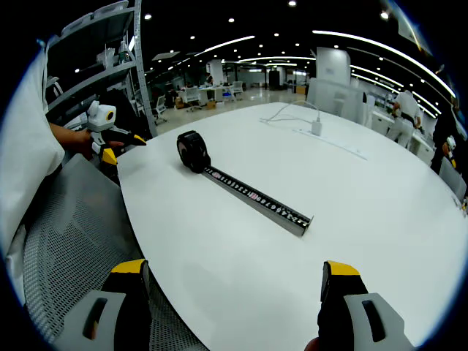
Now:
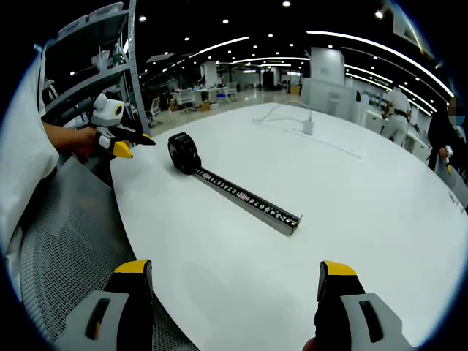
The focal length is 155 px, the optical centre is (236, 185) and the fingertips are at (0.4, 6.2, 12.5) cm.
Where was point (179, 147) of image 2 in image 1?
[189, 145]
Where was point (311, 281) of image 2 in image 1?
[316, 282]
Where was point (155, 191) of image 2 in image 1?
[162, 190]
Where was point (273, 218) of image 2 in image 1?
[285, 218]
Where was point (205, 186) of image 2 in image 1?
[215, 185]
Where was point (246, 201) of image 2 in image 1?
[258, 201]
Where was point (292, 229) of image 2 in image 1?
[304, 230]
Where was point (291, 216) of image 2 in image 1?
[303, 217]
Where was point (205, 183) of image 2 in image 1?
[215, 182]
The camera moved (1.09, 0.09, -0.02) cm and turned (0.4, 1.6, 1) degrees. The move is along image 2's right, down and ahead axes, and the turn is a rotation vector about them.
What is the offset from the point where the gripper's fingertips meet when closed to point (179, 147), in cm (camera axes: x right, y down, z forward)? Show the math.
Same point in image 1: (189, 145)
Lens distortion: small
Without the rotation = (189, 145) rotated by (-0.4, -1.6, -1) degrees = (184, 147)
Disparity in x = 184 - 179 = 5 px, too small to triangulate
Estimated depth: about 30.9 cm
Right of the camera: about -12.1 cm
Down from the camera: about -8.1 cm
From the fingertips = (right, down, depth) - fingertips = (-12.1, -8.1, 30.9) - (0.4, 6.2, 12.5) = (-12.5, -14.3, 18.4) cm
Between the fingers? no
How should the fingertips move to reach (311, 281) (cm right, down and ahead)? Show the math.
Same point in image 1: (316, 282)
Lens distortion: too large to triangulate
Estimated depth: about 14.1 cm
Right of the camera: about 8.9 cm
Down from the camera: about 11.4 cm
From the fingertips = (right, down, depth) - fingertips = (8.9, 11.4, 14.1) - (0.4, 6.2, 12.5) = (8.5, 5.2, 1.6) cm
Between the fingers? no
